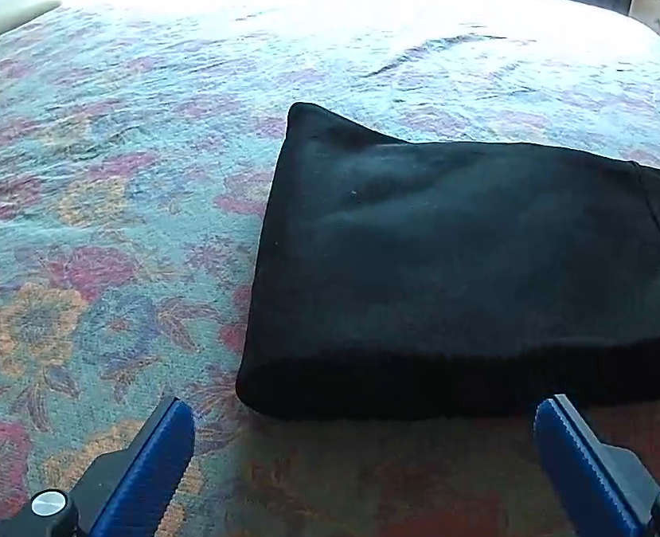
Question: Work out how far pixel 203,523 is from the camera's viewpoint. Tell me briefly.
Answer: Maybe 18.8cm.

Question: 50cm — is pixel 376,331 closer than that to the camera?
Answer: yes

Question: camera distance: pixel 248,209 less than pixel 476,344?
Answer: no

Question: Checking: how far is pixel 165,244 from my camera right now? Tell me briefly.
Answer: I'd say 33.1cm.

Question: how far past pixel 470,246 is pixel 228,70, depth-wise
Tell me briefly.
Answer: It's 33.9cm farther away.

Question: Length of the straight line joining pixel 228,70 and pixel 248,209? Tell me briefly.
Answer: ~33.7cm

